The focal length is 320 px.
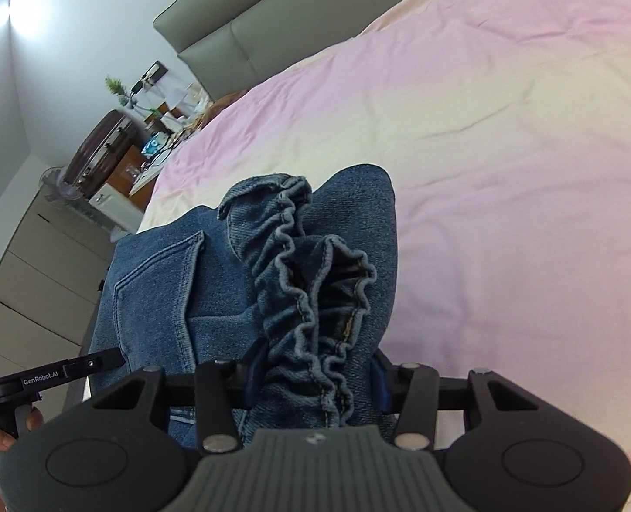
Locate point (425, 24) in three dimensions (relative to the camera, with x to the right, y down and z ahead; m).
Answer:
(0.235, -0.508, 0.543)

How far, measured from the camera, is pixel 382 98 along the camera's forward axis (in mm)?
517

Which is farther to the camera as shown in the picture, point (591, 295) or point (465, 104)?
point (465, 104)

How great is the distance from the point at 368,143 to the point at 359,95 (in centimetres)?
14.8

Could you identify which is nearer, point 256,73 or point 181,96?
point 256,73

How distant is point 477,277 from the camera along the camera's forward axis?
0.284m

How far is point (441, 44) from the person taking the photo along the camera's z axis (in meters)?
0.495

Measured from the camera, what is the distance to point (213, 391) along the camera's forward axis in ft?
0.250

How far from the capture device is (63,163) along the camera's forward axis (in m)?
1.916

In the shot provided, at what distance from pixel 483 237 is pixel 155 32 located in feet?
4.945

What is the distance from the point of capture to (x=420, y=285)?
32.2 centimetres

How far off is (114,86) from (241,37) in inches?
36.89

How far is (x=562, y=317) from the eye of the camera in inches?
8.46

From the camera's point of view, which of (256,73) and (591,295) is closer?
(591,295)

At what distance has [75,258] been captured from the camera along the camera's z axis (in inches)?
84.57

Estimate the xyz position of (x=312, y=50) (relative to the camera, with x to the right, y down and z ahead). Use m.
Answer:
(-0.011, -0.632, 0.853)

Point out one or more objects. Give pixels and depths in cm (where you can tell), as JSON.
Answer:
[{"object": "pants", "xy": [168, 292]}, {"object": "bunched elastic waistband", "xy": [303, 283], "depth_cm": 13.2}]

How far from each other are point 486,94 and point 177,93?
138.8 cm
